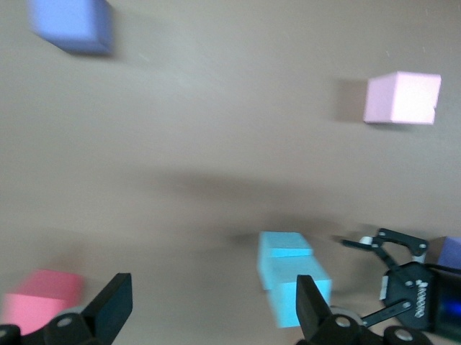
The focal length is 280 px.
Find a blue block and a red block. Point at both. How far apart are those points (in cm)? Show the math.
Blue block: pixel (276, 244), depth ≈ 39.2 cm
Red block: pixel (47, 292), depth ≈ 36.2 cm
Offset in the image plane ≈ 30.9 cm
Depth offset = 39.2 - 36.2 = 3.0 cm
Total distance = √(offset in the image plane² + depth offset²) = √(30.9² + 3.0²) = 31.0 cm
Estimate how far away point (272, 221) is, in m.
0.43
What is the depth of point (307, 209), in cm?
43.3
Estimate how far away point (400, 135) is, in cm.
42.5
